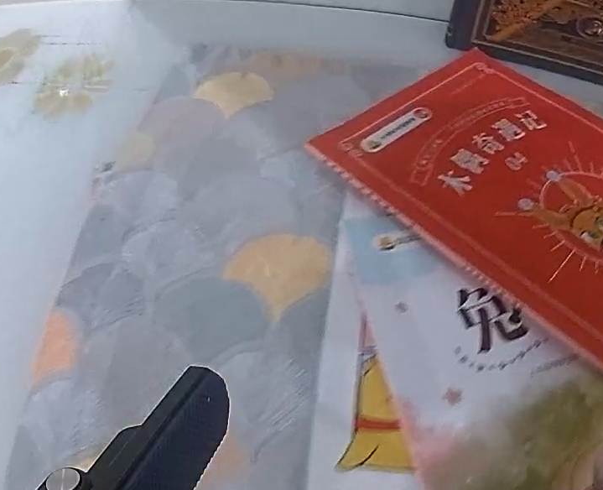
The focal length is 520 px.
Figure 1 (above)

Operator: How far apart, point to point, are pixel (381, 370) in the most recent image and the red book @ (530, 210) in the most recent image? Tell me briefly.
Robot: Looks like 0.113 m.
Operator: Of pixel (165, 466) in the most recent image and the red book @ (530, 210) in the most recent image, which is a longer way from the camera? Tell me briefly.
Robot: The red book @ (530, 210) in the most recent image, I'd say.
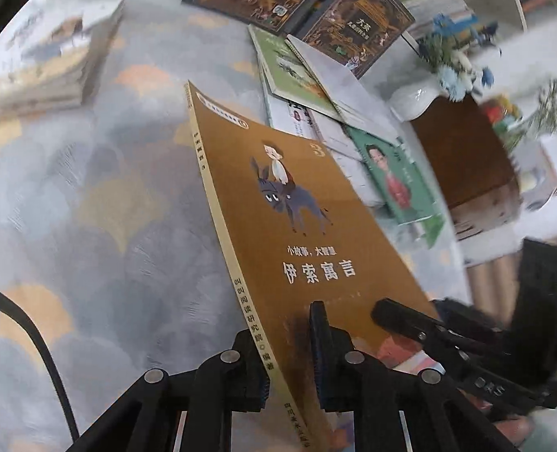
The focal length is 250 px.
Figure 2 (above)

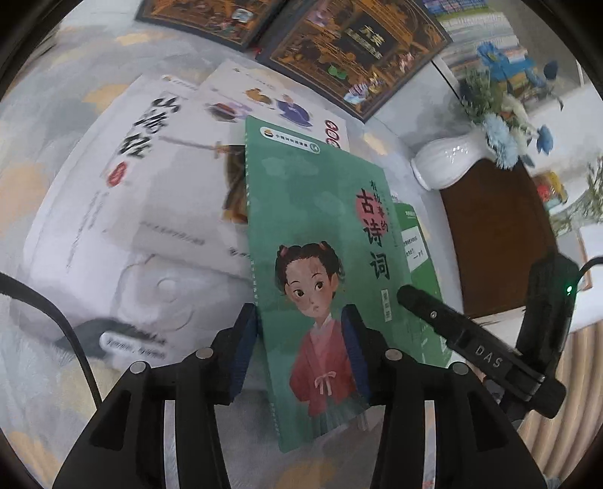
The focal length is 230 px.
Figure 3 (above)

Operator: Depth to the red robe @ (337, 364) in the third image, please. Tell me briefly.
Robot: About 0.130 m.
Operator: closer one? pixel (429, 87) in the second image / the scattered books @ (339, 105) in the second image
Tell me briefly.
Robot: That would be the scattered books @ (339, 105) in the second image.
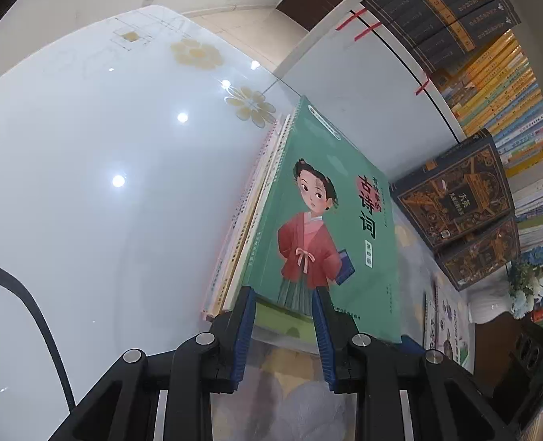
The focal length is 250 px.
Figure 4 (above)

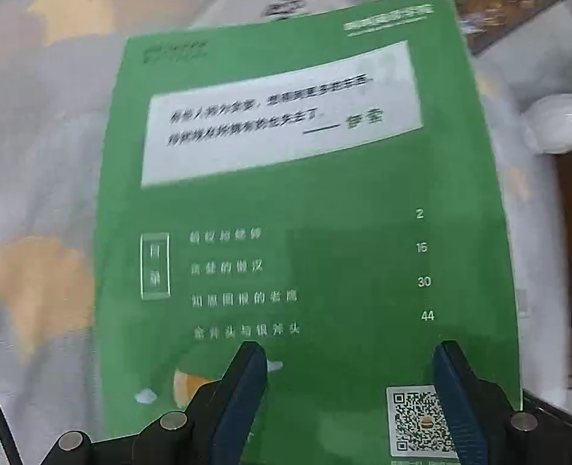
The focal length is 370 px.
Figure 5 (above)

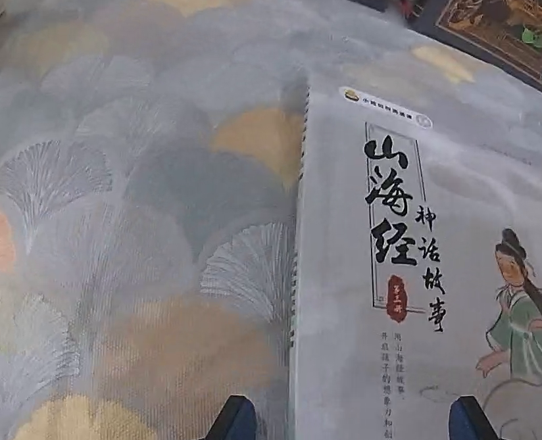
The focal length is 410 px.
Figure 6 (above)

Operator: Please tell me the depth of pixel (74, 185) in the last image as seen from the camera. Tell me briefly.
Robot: Looks like 0.148 m.
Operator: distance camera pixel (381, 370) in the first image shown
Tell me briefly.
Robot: Roughly 0.241 m.
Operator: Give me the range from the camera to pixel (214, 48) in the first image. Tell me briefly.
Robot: I'd say 0.358 m.
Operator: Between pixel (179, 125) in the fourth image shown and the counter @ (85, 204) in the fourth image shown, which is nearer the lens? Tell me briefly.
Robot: The nearer one is the counter @ (85, 204) in the fourth image shown.
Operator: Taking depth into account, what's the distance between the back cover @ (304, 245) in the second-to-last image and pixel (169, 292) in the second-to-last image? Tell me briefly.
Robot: Just about 0.053 m.
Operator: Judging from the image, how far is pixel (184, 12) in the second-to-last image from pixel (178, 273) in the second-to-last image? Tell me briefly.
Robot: I get 0.159 m.
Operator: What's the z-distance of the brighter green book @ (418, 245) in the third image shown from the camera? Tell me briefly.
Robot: About 0.259 m.
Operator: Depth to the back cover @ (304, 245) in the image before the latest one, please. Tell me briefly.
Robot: Its depth is about 0.131 m.
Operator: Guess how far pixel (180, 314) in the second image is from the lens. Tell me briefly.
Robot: It's 0.131 m away.
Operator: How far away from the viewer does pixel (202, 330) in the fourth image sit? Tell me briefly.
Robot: Its depth is about 0.154 m.
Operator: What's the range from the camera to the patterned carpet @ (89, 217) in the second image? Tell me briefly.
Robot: Looks like 0.120 m.
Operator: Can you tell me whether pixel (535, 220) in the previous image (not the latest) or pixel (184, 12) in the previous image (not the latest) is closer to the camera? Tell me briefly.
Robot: Pixel (184, 12) in the previous image (not the latest) is nearer.
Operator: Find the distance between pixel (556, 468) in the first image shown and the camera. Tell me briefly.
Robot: About 0.189 m from the camera.
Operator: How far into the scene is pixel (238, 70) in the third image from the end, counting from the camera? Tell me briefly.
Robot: 0.305 m or so.
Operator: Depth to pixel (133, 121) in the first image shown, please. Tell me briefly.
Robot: 0.319 m from the camera.
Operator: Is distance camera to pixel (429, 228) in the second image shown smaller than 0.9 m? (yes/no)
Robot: yes
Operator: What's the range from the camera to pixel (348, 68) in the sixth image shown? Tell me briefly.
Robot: About 0.235 m.
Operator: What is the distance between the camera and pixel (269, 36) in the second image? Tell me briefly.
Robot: Around 0.333 m.
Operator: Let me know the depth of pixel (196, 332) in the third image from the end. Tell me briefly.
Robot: It's 0.151 m away.
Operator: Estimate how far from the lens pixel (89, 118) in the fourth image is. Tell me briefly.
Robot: It's about 0.158 m away.
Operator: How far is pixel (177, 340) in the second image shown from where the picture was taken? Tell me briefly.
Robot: Close to 0.124 m.
